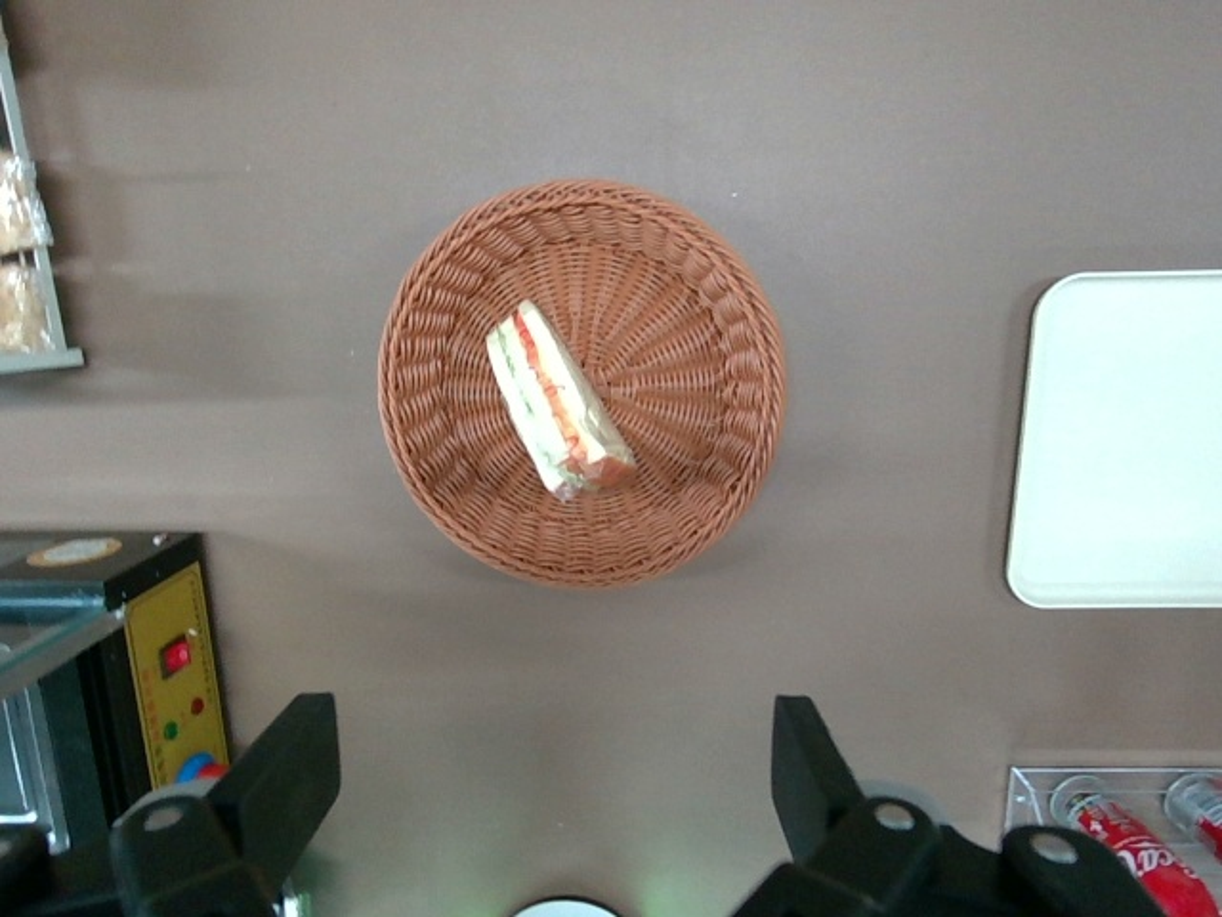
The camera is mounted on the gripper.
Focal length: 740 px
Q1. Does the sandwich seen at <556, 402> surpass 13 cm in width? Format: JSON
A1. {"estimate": false}

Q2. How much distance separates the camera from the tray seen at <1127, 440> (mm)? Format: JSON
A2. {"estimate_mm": 577}

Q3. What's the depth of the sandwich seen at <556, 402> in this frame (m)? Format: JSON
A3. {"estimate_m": 0.489}

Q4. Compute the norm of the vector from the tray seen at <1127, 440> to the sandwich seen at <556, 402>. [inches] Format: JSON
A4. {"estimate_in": 17.7}

